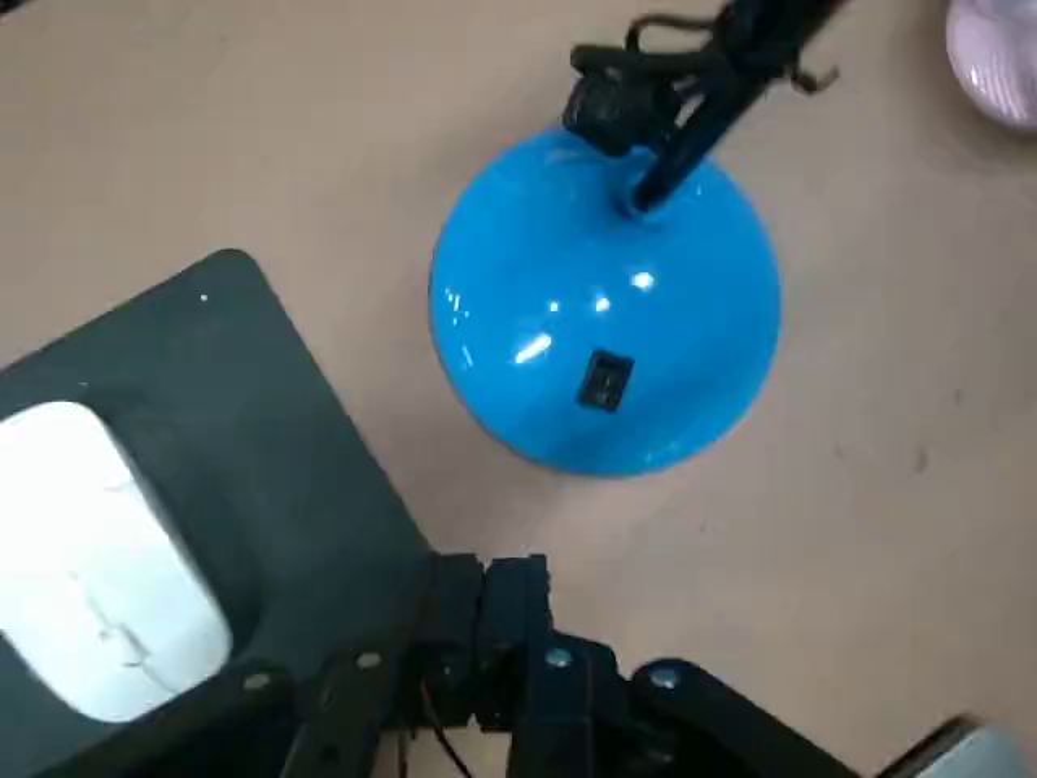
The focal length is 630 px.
Query: Please work out how wide the small black switch at 605,381 is.
Result: 14 mm
